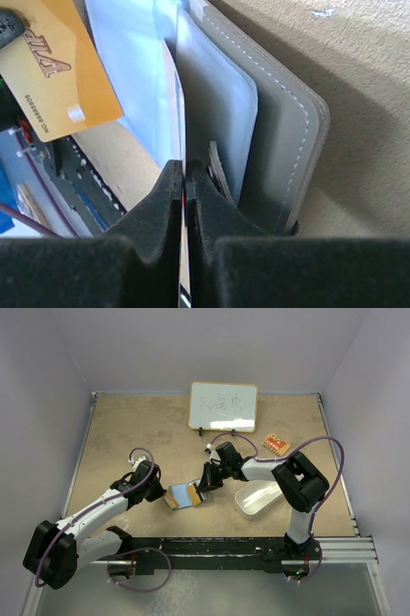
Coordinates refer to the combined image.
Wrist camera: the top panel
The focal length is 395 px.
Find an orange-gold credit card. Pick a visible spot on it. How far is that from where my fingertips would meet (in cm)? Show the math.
Where the fingertips would meet: pixel (184, 166), depth ~ 15.0 cm
Orange-gold credit card: pixel (52, 54), depth ~ 20.6 cm
Forward = object depth - fingertip depth = 20.6 - 15.0 = 5.6 cm
Right of the fingertips ~ -7.0 cm
Down from the fingertips ~ -5.3 cm
Total distance = sqrt(forward**2 + right**2 + down**2) = sqrt(5.6**2 + (-7.0)**2 + (-5.3)**2) = 10.4 cm
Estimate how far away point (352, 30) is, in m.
0.10
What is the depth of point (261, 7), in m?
0.12
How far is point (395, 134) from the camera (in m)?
0.10
